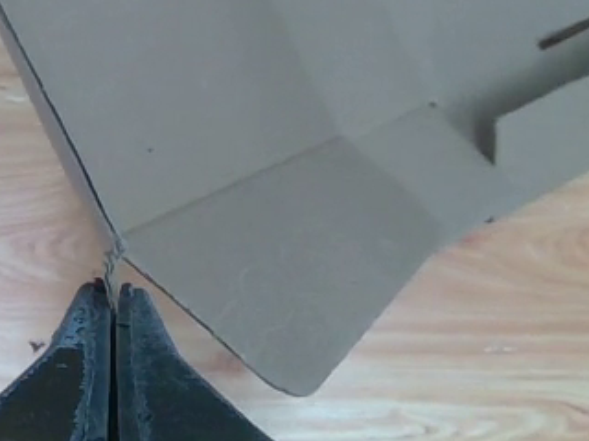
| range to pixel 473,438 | 16.2 in |
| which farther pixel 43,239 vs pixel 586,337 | pixel 586,337 |
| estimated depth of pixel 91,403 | 3.4 in |
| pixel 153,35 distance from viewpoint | 13.3 in |
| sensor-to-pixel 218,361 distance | 14.7 in |
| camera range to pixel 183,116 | 13.3 in |
